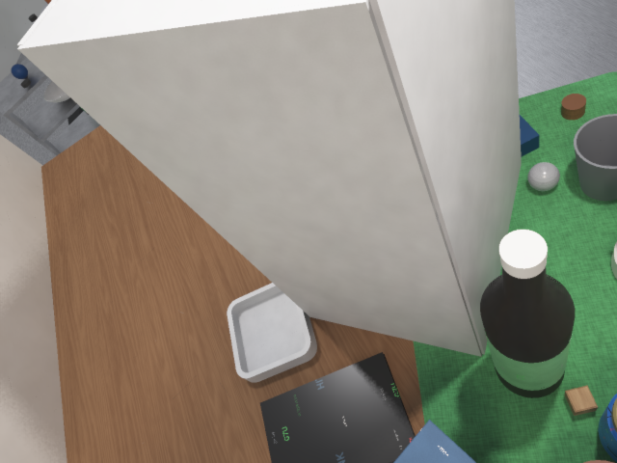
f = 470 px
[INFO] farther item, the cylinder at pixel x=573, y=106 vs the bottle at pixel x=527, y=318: The cylinder
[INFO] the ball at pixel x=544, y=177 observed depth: 63.2cm
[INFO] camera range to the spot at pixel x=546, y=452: 51.2cm
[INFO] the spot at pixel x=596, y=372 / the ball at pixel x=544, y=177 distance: 25.3cm
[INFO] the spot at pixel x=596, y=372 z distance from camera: 53.1cm
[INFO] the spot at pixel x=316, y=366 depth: 66.4cm
